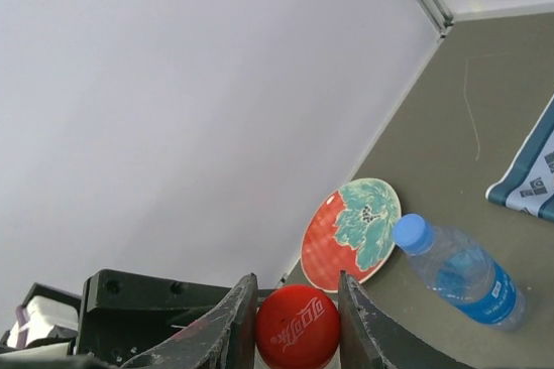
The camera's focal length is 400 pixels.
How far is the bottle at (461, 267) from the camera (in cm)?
38.8
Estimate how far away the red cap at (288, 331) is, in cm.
9.0
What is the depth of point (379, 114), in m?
0.853
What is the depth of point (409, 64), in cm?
84.6
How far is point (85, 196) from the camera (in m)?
0.633
